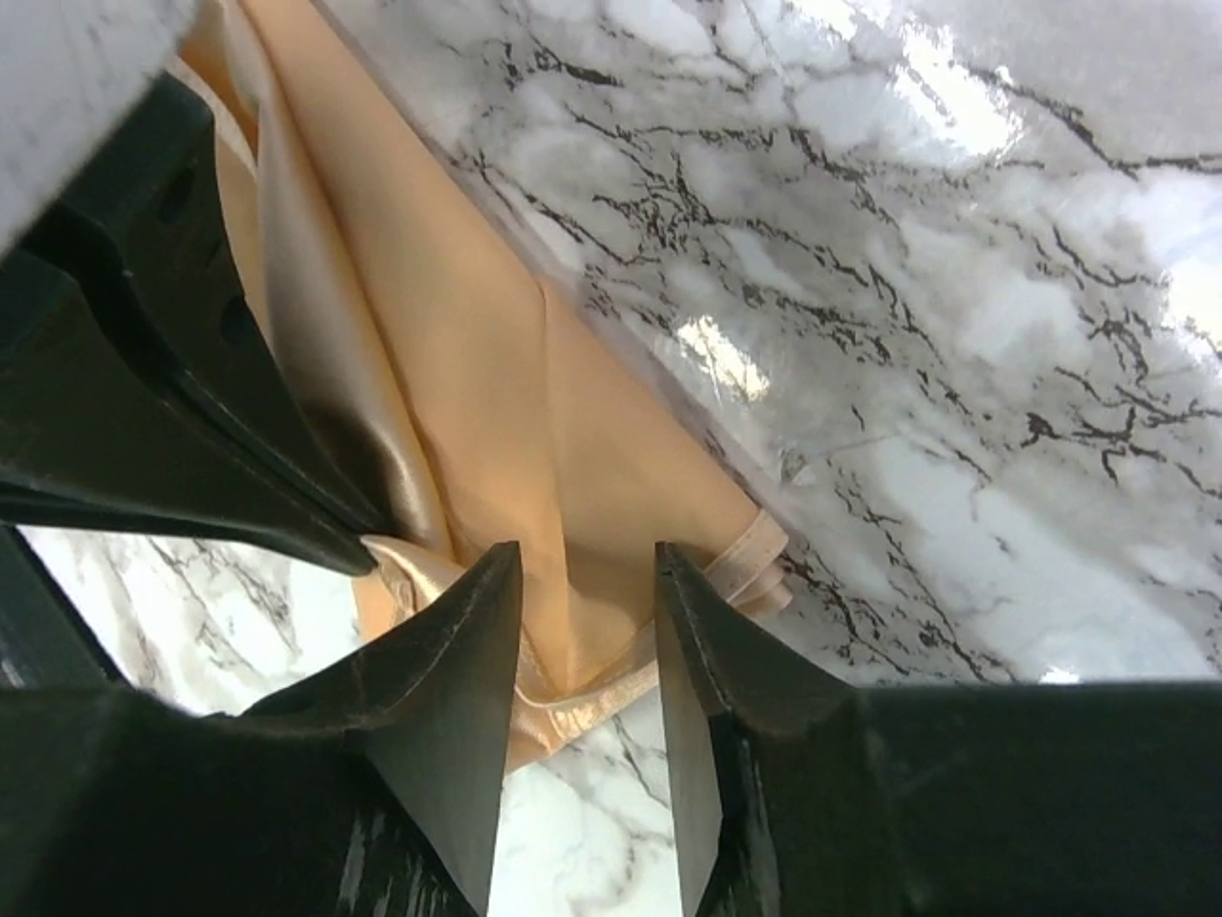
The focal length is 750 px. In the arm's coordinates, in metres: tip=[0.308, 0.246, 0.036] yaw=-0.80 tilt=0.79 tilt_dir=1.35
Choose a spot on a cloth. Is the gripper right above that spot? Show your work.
Cloth: at (447, 377)
Spot straight below the gripper: (617, 541)
Offset right in the image ≈ -0.045 m
Offset up in the image ≈ 0.033 m
Image right, in the arm's axes = (cos(yaw), sin(yaw)) = (cos(-0.80), sin(-0.80)) = (0.697, -0.717)
Image up, in the arm's axes = (-sin(yaw), cos(yaw)) = (0.717, 0.697)
Move = offset right × image right + offset up × image up = -0.045 × (0.697, -0.717) + 0.033 × (0.717, 0.697) = (-0.008, 0.055) m
New position = tip + move = (0.308, 0.246) + (-0.008, 0.055) = (0.300, 0.301) m
Length of the move = √((-0.008)² + 0.055²) = 0.056 m
Lined up (within 0.02 m)? 0.056 ≥ 0.02, so no
